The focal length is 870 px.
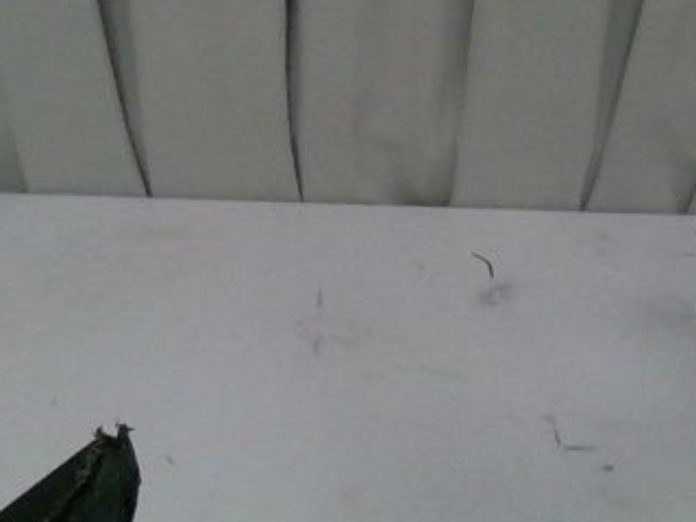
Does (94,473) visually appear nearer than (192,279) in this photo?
Yes

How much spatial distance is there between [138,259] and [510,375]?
279 mm

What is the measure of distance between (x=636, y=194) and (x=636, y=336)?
0.167 m

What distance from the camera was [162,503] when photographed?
43.3cm

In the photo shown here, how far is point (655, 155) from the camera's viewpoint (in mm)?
654

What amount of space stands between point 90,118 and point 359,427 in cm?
33.1

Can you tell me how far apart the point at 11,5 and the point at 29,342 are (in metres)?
0.230

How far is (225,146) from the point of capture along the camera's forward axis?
67.0 centimetres

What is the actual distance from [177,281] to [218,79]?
0.149m

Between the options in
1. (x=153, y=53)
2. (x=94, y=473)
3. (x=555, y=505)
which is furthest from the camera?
(x=153, y=53)

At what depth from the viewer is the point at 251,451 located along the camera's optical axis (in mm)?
465

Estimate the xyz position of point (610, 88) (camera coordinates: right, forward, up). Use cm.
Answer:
(19.2, 62.3, 12.6)

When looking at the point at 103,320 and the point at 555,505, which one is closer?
the point at 555,505

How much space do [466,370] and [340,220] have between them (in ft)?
0.653

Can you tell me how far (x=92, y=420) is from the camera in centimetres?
48.7

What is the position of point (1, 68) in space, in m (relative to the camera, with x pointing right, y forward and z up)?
(-0.246, 0.629, 0.137)

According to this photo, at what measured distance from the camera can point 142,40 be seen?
0.617 metres

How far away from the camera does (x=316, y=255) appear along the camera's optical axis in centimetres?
63.4

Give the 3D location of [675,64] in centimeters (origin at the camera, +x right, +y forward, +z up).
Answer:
(23.2, 60.1, 13.9)

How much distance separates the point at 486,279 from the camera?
0.610 metres

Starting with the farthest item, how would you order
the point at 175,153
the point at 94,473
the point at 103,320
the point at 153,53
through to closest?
1. the point at 175,153
2. the point at 153,53
3. the point at 103,320
4. the point at 94,473

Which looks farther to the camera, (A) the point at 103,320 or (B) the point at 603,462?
(A) the point at 103,320

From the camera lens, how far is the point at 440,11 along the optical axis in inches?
23.44
